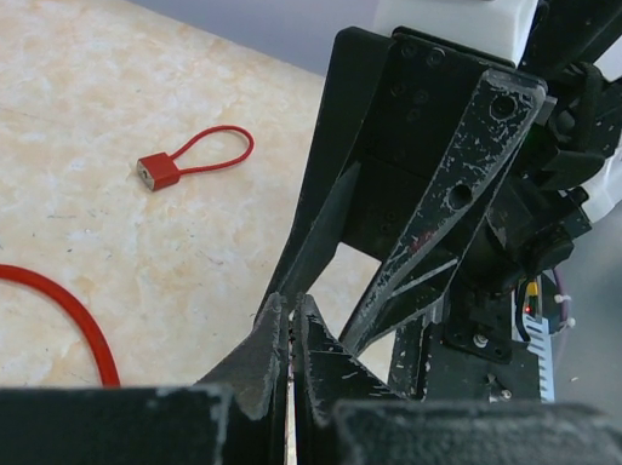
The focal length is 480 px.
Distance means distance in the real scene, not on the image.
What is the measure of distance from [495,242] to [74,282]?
14.90 inches

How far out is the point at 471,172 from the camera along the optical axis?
0.169m

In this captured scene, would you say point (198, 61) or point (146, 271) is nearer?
point (146, 271)

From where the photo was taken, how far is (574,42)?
0.221 metres

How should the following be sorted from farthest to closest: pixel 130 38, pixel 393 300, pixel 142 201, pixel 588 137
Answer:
pixel 130 38, pixel 142 201, pixel 588 137, pixel 393 300

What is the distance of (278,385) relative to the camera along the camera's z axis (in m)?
0.081

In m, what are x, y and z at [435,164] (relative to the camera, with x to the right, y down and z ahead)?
(0.050, -0.027, 0.192)

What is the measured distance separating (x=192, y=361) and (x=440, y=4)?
1.031ft

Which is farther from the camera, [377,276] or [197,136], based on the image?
[197,136]

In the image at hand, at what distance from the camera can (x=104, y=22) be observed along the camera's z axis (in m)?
0.622

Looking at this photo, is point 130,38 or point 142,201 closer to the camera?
point 142,201

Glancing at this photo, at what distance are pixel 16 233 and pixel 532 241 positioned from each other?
44.7cm

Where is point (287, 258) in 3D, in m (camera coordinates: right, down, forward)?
(-0.009, 0.010, 0.177)

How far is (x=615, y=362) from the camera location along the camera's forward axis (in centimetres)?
50.6

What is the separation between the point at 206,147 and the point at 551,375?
43.0 cm

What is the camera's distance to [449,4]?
175 millimetres

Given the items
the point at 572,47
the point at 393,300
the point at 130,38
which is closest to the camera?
the point at 393,300

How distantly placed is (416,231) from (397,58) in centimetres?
6.5

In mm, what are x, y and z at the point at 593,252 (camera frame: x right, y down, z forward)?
(355, 25, 606)

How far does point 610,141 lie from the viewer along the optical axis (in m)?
0.302

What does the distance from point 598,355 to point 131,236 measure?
494mm

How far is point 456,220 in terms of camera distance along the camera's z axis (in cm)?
17.4

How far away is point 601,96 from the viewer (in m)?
0.283
